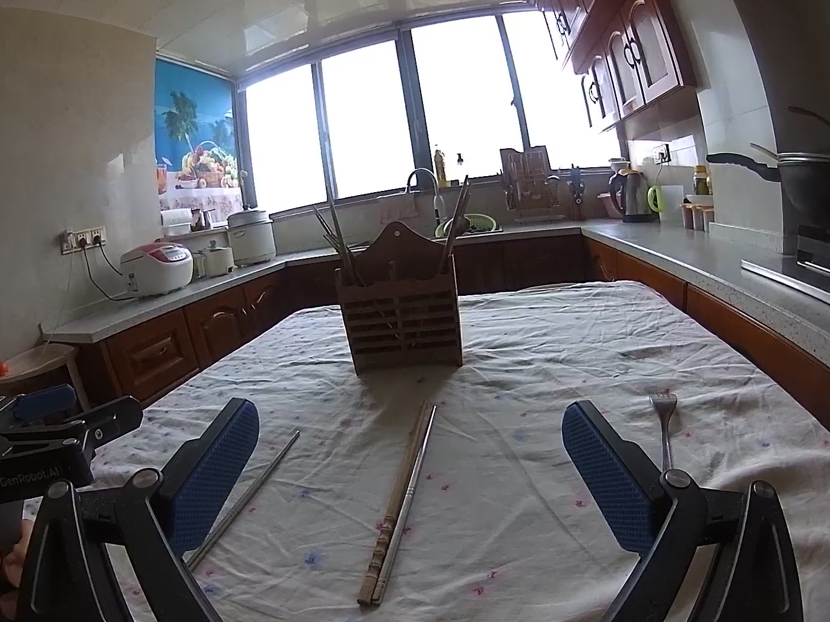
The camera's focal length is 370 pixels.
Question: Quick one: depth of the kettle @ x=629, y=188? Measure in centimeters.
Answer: 136.9 centimeters

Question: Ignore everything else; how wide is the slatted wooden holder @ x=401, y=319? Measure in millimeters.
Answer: 146 millimeters

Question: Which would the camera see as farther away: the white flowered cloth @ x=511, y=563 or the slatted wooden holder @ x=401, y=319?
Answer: The slatted wooden holder

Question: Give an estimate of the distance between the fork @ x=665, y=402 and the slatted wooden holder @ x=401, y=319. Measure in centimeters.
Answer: 31.3 centimeters

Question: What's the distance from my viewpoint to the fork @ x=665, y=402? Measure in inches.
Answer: 10.2 inches

